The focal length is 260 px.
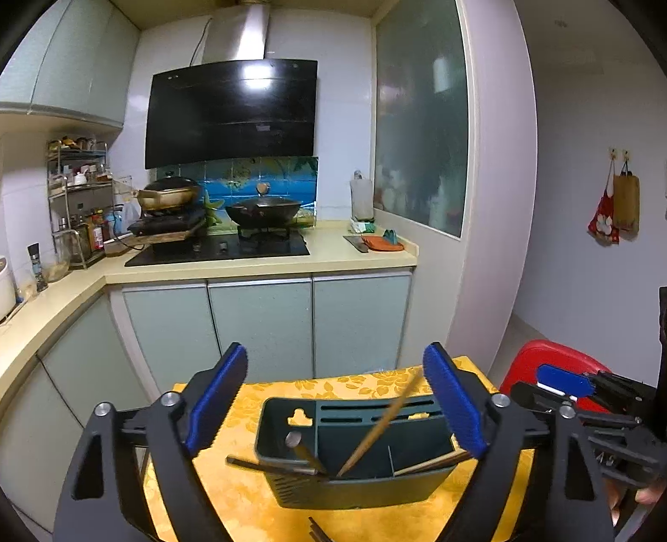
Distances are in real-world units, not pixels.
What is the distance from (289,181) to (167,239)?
703mm

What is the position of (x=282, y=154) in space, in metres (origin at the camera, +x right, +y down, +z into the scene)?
(-0.235, -0.542, 1.119)

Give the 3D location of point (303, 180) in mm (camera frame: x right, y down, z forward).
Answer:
(-155, -471, 1301)

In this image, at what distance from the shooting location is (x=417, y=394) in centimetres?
45.2

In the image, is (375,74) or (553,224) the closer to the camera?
(375,74)

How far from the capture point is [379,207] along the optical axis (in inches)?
50.96

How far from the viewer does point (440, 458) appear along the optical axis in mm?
216

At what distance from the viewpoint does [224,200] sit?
124.0 centimetres

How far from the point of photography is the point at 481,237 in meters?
0.668

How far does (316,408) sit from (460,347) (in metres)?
0.737

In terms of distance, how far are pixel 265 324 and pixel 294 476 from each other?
0.770 m

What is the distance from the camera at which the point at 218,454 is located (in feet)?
0.993

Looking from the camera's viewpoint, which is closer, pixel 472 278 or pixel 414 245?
pixel 472 278

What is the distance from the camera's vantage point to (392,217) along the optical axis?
1.153 m

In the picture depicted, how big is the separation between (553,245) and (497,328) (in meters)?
1.294

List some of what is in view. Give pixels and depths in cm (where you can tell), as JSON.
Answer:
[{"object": "dark green utensil holder", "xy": [355, 485], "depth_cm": 19.7}, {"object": "light wooden chopstick", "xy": [379, 426]}]

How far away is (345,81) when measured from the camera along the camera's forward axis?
1.153m

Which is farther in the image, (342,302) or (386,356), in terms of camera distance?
(386,356)
